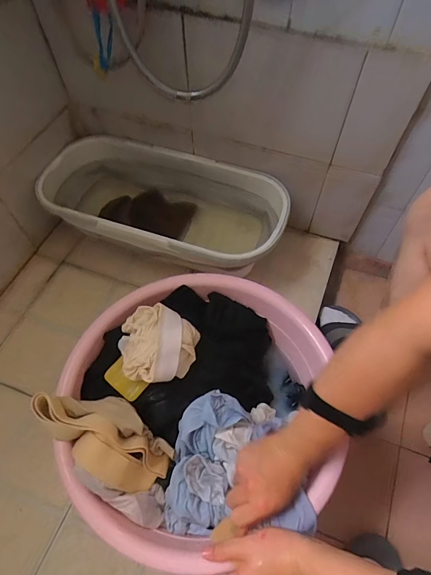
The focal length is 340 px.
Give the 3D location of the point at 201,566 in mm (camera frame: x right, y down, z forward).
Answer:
(-17, 332, 378)

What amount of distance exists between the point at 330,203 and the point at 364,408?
0.551 m

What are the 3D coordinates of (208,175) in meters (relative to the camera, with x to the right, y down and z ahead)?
(-0.016, -0.251, 0.823)

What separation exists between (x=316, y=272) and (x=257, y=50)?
17.37 inches

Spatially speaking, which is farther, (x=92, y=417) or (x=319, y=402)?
(x=92, y=417)

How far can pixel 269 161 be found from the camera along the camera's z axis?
742mm

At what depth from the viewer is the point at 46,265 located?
2.648ft

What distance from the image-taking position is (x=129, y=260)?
0.802 metres

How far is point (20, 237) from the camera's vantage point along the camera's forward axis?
0.769m

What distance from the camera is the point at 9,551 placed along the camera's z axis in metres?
0.514

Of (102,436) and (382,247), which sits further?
(382,247)

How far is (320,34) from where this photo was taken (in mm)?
557

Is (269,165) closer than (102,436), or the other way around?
(102,436)

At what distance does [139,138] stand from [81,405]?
0.613 metres

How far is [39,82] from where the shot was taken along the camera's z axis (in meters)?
0.712

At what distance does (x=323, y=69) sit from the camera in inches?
22.85

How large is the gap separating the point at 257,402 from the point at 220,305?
171 mm

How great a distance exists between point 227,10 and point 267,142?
0.706ft

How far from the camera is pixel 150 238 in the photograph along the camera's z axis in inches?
27.01

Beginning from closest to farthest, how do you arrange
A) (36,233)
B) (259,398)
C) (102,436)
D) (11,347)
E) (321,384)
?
1. (321,384)
2. (102,436)
3. (259,398)
4. (11,347)
5. (36,233)

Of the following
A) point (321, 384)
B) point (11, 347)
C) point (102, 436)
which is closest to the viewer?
point (321, 384)

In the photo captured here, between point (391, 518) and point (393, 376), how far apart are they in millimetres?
451

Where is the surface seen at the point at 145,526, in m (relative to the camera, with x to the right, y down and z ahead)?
(-0.093, 0.317, 0.428)
